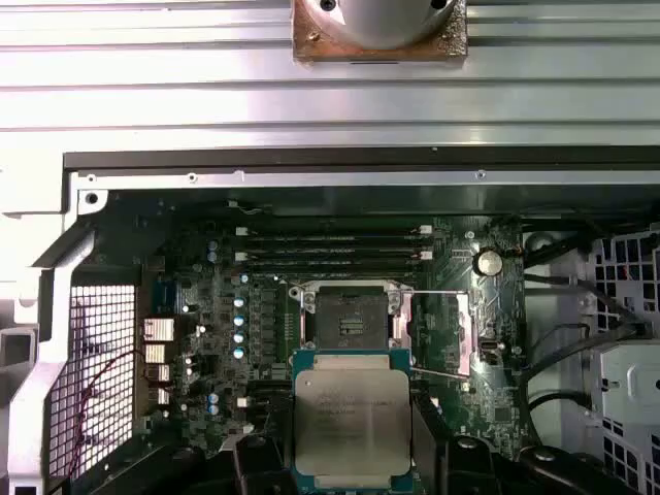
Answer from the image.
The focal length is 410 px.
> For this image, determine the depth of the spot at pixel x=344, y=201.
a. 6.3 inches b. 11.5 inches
b
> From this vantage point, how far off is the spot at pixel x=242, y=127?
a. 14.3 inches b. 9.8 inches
a
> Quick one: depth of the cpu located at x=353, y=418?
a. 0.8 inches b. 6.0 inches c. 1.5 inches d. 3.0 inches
b
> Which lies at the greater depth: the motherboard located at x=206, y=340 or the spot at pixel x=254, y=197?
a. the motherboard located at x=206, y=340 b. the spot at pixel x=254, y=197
a
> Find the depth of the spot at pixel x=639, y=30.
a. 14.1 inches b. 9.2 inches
a
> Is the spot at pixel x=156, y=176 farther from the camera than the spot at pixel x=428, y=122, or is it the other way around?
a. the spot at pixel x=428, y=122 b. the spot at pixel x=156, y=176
a
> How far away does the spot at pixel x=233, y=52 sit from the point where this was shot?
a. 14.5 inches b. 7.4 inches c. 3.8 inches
a
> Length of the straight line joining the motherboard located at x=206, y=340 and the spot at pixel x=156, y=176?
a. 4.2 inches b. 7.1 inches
b
